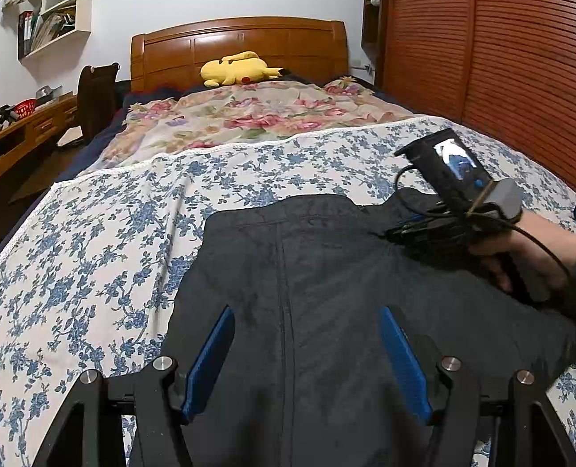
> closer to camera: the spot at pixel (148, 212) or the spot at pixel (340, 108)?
Of the spot at pixel (340, 108) and the spot at pixel (148, 212), the one nearer the lens is the spot at pixel (148, 212).
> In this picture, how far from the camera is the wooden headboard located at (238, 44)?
The depth of the wooden headboard located at (238, 44) is 1.399 m.
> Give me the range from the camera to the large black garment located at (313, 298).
The distance between the lens and the large black garment located at (313, 298) is 0.248 m.
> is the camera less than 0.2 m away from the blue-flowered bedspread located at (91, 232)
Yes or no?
No
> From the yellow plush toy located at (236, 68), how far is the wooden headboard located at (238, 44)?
As the crow flies, the yellow plush toy located at (236, 68) to the wooden headboard located at (238, 44) is 0.259 m.
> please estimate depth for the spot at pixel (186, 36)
From where the picture was taken, the spot at pixel (186, 36) is about 1.299 m away.
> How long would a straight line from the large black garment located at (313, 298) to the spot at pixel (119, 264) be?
The actual distance between the large black garment located at (313, 298) and the spot at pixel (119, 264) is close to 0.265 m.
